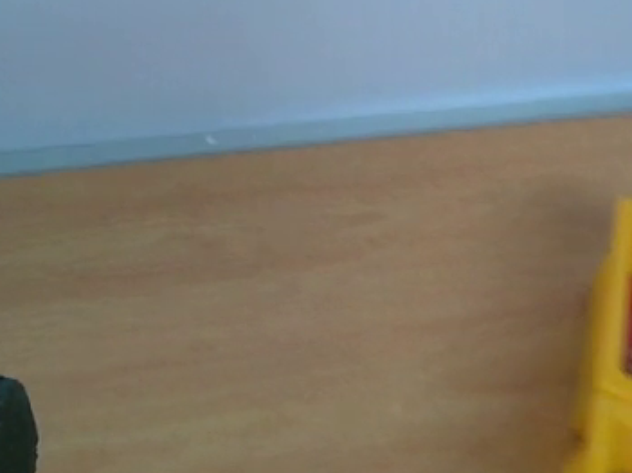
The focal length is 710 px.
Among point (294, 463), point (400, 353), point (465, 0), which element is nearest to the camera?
point (294, 463)

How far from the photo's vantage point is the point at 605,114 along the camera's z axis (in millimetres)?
527

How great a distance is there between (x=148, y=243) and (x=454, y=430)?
217 mm

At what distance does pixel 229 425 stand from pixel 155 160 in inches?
7.70

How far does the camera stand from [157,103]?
1.615 feet

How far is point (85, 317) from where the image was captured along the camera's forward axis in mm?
427

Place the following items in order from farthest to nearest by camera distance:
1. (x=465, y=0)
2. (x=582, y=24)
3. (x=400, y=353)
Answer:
(x=582, y=24), (x=465, y=0), (x=400, y=353)

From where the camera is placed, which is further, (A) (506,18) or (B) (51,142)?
(B) (51,142)

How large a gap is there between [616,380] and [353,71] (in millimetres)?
274

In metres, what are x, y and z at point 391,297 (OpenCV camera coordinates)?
(0.047, 0.037, 0.436)

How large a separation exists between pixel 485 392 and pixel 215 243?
0.188 metres

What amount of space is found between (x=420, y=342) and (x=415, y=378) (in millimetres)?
23

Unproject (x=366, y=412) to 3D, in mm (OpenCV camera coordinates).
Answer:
(28, 96, 397)

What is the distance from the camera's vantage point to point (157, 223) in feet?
1.523

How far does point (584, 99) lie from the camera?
542mm

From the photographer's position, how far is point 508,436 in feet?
1.281

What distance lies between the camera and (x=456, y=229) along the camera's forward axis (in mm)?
465

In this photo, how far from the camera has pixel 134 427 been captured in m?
0.391

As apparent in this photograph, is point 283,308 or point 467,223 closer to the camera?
point 283,308

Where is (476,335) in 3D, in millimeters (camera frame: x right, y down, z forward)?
(96, 59, 423)

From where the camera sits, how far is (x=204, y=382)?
1.331 ft

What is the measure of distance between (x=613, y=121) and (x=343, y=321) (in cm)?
27.1

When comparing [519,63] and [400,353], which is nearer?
[400,353]
